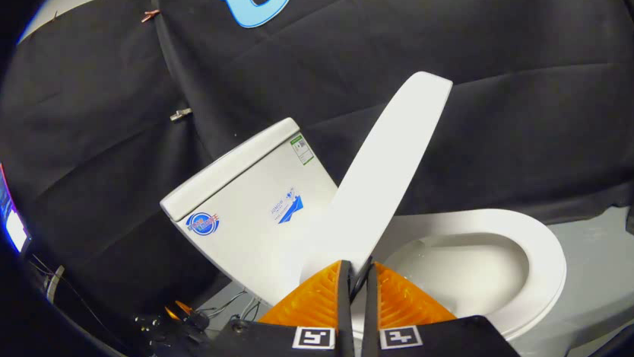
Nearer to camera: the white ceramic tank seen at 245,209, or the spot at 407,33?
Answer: the white ceramic tank seen at 245,209
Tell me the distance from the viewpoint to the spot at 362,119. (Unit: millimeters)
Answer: 738 millimeters
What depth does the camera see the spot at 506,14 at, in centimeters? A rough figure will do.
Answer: 33 centimeters
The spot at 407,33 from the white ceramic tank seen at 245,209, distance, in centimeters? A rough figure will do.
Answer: 61 centimeters
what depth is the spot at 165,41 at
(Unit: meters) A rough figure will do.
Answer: 0.98 meters
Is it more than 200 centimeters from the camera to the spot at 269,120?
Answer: no
